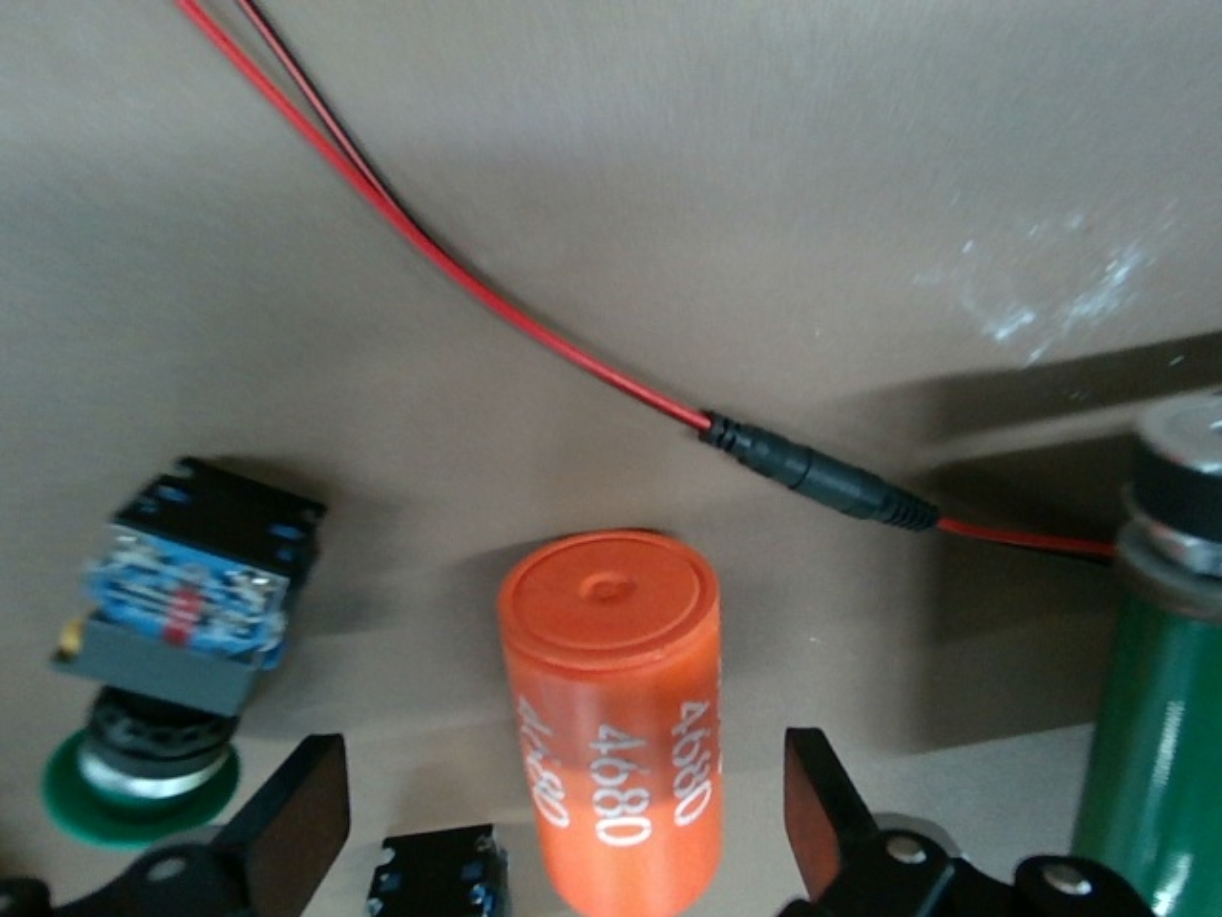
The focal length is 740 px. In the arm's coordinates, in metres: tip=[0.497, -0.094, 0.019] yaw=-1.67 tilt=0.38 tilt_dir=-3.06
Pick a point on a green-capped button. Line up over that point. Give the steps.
Green-capped button: pixel (168, 660)
Where the gripper would land: (570, 746)
Offset right in the picture ≈ -0.078 m
Offset up in the picture ≈ 0.030 m
Picture right, in the arm's axes = (cos(yaw), sin(yaw)) = (cos(-1.67), sin(-1.67)) = (-0.099, -0.995)
Picture up, in the arm's axes = (-sin(yaw), cos(yaw)) = (0.995, -0.099)
Move = offset right * picture right + offset up * picture up = -0.078 * (-0.099, -0.995) + 0.030 * (0.995, -0.099) = (0.038, 0.075) m
Goal = tip + move = (0.497, -0.094) + (0.038, 0.075) = (0.535, -0.019) m
Distance to move = sqrt(0.038^2 + 0.075^2) = 0.084 m
Lined up already (within 0.02 m)? 0.084 >= 0.02, so no
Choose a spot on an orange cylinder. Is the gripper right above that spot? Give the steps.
Orange cylinder: pixel (611, 717)
Where the gripper would land: (570, 746)
Offset right in the picture ≈ 0.009 m
Offset up in the picture ≈ 0.024 m
Picture right, in the arm's axes = (cos(yaw), sin(yaw)) = (cos(-1.67), sin(-1.67)) = (-0.099, -0.995)
Picture up, in the arm's axes = (-sin(yaw), cos(yaw)) = (0.995, -0.099)
Move = offset right * picture right + offset up * picture up = 0.009 * (-0.099, -0.995) + 0.024 * (0.995, -0.099) = (0.023, -0.011) m
Goal = tip + move = (0.497, -0.094) + (0.023, -0.011) = (0.520, -0.105) m
Distance to move = sqrt(0.023^2 + (-0.011)^2) = 0.025 m
Lined up (within 0.02 m)? 0.025 >= 0.02, so no
